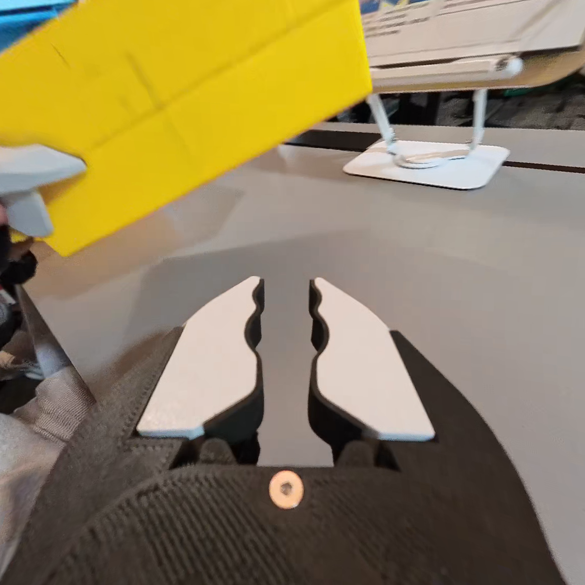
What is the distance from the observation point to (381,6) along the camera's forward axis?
34.9cm

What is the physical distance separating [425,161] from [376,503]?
0.520 m

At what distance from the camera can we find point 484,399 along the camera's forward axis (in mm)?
192

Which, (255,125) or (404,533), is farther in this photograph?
(255,125)

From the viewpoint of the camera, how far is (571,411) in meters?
0.179

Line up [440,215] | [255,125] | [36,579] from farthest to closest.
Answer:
[440,215] → [255,125] → [36,579]

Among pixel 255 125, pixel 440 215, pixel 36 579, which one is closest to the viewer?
pixel 36 579

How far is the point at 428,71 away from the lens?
32.8 cm

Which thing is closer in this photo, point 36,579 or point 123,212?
point 36,579

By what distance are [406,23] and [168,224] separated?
41.6 cm

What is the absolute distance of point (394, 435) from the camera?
0.064 meters

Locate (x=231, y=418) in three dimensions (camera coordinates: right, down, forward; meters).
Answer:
(-0.015, 0.031, 0.067)

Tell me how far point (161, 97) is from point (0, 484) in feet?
0.896

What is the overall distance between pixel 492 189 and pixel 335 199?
8.33 inches

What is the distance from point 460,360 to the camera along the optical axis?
0.215 metres

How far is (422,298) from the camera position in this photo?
26.6cm

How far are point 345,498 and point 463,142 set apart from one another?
2.095 feet

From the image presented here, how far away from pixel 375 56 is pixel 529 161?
0.920ft

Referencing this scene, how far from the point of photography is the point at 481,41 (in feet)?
0.991

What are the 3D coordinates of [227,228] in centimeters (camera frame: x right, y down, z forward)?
(-9.8, -9.7, 42.1)

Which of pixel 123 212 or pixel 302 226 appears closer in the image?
pixel 123 212

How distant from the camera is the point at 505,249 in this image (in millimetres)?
298

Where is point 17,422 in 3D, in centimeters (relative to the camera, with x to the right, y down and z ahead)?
(-24.4, 11.5, 24.3)
